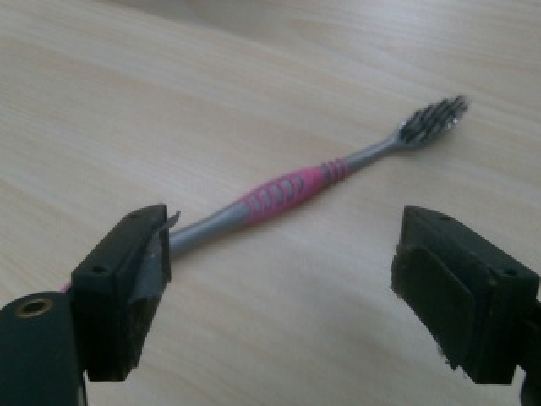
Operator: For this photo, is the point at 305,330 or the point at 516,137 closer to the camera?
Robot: the point at 305,330
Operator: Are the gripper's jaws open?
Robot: Yes, they are open.
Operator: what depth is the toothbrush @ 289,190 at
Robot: about 15.4 centimetres
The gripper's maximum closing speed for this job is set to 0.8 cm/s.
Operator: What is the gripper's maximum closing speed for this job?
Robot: 0.8 cm/s
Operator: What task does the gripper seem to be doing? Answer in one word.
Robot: Grasping
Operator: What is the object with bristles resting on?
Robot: The toothbrush is lying on a light wood-grain surface.
